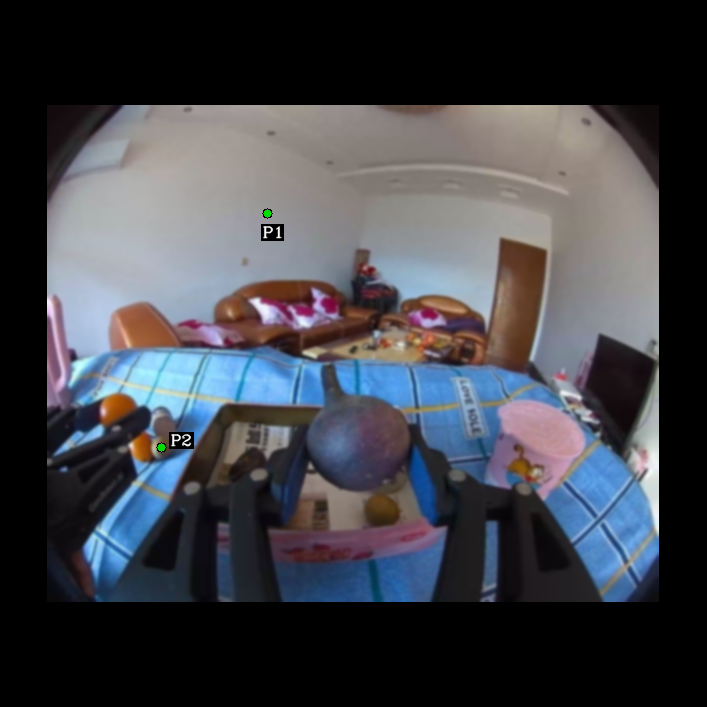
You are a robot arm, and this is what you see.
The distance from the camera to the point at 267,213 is 229.1cm.
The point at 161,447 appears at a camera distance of 17.7cm.
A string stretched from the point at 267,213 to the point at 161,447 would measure 303.9cm.
